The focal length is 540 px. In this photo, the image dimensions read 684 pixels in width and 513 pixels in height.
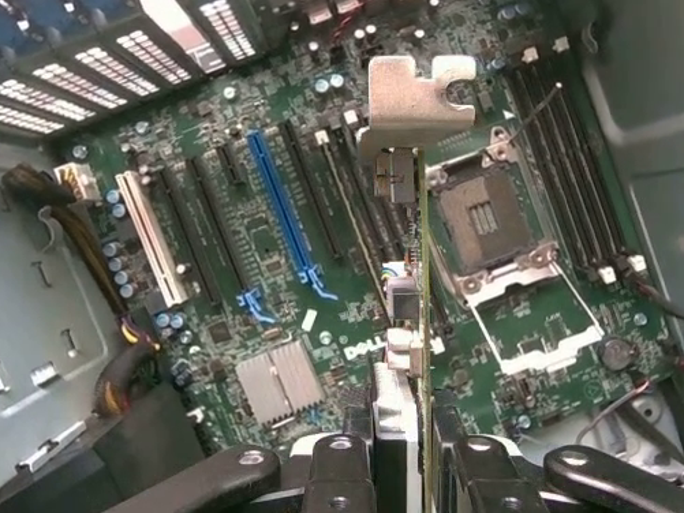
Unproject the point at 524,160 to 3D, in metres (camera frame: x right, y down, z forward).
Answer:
(0.117, -0.061, 0.335)

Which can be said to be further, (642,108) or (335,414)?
(335,414)

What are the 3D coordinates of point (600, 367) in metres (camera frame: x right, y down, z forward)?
(0.169, 0.073, 0.345)

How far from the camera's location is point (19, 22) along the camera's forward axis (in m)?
0.222

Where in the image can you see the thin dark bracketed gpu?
(421, 303)

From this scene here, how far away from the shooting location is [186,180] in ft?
1.116

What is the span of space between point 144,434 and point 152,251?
0.355ft

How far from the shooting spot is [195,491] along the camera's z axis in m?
0.091

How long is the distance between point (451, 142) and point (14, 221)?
249 mm

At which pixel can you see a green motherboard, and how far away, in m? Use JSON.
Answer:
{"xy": [275, 262], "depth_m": 0.341}

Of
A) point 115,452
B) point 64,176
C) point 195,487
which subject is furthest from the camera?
point 64,176

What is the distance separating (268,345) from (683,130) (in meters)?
0.265

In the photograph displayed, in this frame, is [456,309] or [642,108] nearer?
[642,108]

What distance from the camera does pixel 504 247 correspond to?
13.28 inches

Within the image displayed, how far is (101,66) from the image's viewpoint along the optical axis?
0.263 meters

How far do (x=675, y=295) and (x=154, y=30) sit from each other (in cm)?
32.9

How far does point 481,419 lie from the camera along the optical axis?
34.7cm

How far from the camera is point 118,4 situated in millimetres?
226

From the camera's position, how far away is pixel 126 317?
0.321 metres
